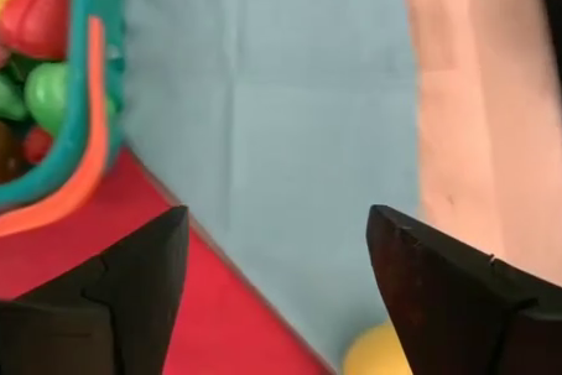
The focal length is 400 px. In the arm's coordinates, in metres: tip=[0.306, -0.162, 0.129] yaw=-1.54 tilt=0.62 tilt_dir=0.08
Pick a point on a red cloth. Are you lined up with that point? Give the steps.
Red cloth: at (233, 339)
Going straight down, the gripper lands at: (258, 249)
Offset right in the image: about -0.015 m
Offset up in the image: about -0.050 m
Image right, in the arm's axes = (cos(yaw), sin(yaw)) = (cos(-1.54), sin(-1.54)) = (0.031, -1.000)
Image up, in the arm's axes = (-sin(yaw), cos(yaw)) = (1.000, 0.031)
Move = offset right * image right + offset up * image up = -0.015 * (0.031, -1.000) + (-0.050) * (1.000, 0.031) = (-0.050, 0.013) m
Goal = tip + move = (0.306, -0.162) + (-0.050, 0.013) = (0.256, -0.149) m
Distance to move = sqrt((-0.050)^2 + 0.013^2) = 0.052 m
Lined up (within 0.02 m)? 0.052 >= 0.02, so no
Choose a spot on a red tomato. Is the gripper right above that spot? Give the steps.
Red tomato: at (35, 15)
Going straight down, the gripper lands at: (258, 249)
Offset right in the image: about -0.119 m
Offset up in the image: about 0.120 m
Image right, in the arm's axes = (cos(yaw), sin(yaw)) = (cos(-1.54), sin(-1.54)) = (0.031, -1.000)
Image up, in the arm's axes = (-sin(yaw), cos(yaw)) = (1.000, 0.031)
Move = offset right * image right + offset up * image up = -0.119 * (0.031, -1.000) + 0.120 * (1.000, 0.031) = (0.116, 0.123) m
Goal = tip + move = (0.306, -0.162) + (0.116, 0.123) = (0.422, -0.039) m
Distance to move = sqrt(0.116^2 + 0.123^2) = 0.169 m
Lined up (within 0.02 m)? 0.169 >= 0.02, so no
